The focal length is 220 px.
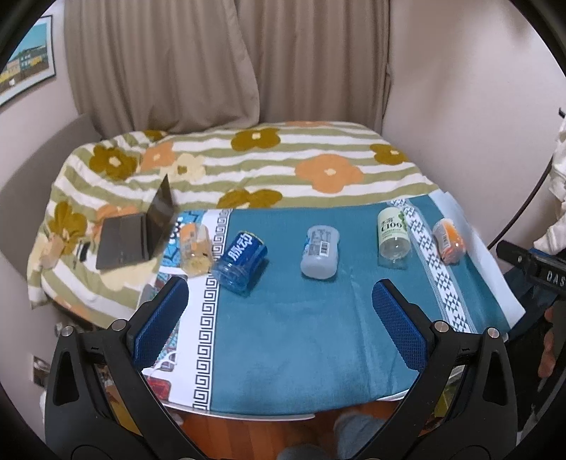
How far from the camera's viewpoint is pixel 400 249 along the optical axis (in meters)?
0.358

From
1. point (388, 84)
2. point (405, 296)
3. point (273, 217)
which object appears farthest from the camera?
point (388, 84)

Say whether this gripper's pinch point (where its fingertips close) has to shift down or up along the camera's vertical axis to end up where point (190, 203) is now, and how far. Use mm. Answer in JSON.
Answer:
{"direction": "up", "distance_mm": 108}

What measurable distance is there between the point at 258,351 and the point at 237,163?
89.9 centimetres

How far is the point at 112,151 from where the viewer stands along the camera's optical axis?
38.36 inches

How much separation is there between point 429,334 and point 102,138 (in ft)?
5.970

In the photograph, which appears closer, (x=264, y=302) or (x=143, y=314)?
(x=143, y=314)

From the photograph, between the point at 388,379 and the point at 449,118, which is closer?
the point at 388,379

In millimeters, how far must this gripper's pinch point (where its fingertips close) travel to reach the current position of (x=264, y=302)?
240

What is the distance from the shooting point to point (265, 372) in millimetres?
273

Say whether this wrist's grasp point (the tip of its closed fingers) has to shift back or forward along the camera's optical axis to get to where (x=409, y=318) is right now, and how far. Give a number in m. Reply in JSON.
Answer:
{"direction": "back", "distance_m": 0.058}

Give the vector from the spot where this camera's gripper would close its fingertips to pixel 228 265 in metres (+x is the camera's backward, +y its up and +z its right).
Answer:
(-0.195, -0.035, -0.080)

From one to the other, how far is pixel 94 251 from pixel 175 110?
0.988 m

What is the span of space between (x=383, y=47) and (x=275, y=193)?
1312 millimetres

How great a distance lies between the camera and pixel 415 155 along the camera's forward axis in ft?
3.741

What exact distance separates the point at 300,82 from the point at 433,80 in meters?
0.824

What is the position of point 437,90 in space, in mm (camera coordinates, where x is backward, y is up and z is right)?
(-778, 691, 837)

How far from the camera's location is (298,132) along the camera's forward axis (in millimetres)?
1172

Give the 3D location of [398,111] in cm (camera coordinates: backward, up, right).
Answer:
(-121.5, 75.3, 81.8)

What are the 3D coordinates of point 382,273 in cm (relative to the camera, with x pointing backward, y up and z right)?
(-37.1, -10.1, 19.1)

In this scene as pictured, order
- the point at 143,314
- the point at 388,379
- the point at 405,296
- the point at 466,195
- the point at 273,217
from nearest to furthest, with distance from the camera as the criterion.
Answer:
the point at 143,314 → the point at 388,379 → the point at 405,296 → the point at 273,217 → the point at 466,195

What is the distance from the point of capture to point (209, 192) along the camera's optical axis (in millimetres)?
922

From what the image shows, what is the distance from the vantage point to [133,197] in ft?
2.844

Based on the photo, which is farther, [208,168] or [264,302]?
[208,168]

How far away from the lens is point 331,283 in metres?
0.365

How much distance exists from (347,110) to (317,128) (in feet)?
1.293

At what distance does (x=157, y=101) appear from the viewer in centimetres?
107.5
